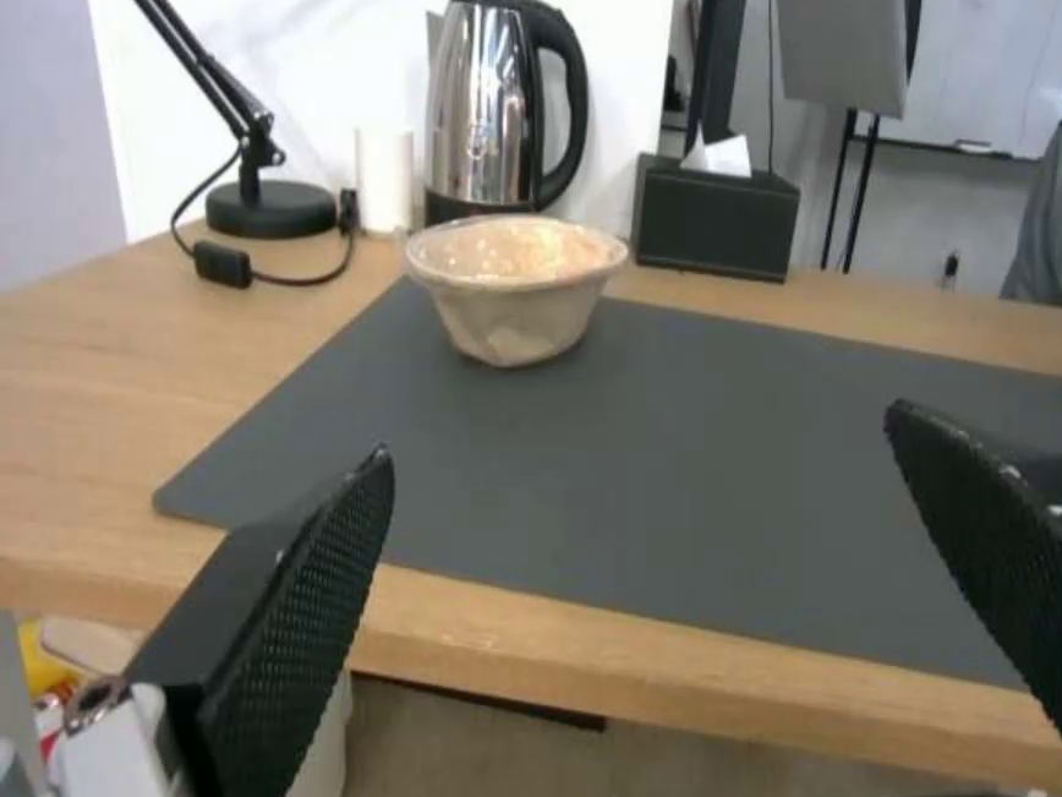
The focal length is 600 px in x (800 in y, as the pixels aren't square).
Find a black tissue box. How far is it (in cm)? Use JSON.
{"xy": [699, 220], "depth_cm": 75.7}
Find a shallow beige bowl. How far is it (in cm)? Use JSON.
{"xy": [515, 282], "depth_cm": 42.2}
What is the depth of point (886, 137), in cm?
256.9
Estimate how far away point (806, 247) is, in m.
2.832
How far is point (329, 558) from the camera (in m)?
0.095
